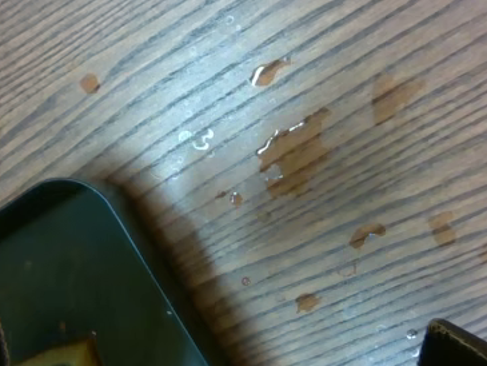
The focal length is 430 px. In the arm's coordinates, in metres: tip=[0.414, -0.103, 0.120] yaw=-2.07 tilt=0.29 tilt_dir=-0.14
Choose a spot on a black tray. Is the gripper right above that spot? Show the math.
Black tray: at (15, 291)
Where the gripper would land: (238, 212)
Error right in the image ~ -0.124 m
Error up in the image ~ -0.048 m
Image right, in the arm's axes = (cos(yaw), sin(yaw)) = (cos(-2.07), sin(-2.07)) = (-0.479, -0.878)
Image up, in the arm's axes = (-sin(yaw), cos(yaw)) = (0.878, -0.479)
Move = error right * image right + error up * image up = -0.124 * (-0.479, -0.878) + (-0.048) * (0.878, -0.479) = (0.017, 0.132) m
New position = tip + move = (0.414, -0.103) + (0.017, 0.132) = (0.431, 0.029) m
Length of the move = sqrt(0.017**2 + 0.132**2) = 0.133 m
Lined up (within 0.02 m)? 0.133 >= 0.02, so no
